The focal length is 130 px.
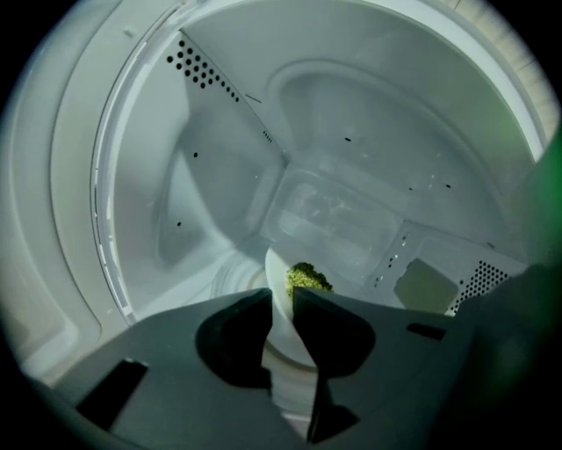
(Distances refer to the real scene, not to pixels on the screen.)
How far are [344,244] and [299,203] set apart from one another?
12.8 centimetres

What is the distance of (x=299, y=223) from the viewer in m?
0.27

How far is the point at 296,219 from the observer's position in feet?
0.88

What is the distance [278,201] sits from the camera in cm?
26.5

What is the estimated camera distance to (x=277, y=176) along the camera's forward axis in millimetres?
233

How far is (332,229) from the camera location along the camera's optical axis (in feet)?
0.85

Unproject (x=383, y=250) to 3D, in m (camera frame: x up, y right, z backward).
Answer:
(-0.065, 0.218, -0.243)

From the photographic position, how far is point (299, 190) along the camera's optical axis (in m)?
0.26

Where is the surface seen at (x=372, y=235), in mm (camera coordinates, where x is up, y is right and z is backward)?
(-30, 187, -245)

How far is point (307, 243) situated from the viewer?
273mm

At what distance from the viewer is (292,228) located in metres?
0.27

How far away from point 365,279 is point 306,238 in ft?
0.56

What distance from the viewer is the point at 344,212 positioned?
0.25 m

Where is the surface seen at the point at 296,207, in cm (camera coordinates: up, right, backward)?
(2.7, 2.7, -26.5)
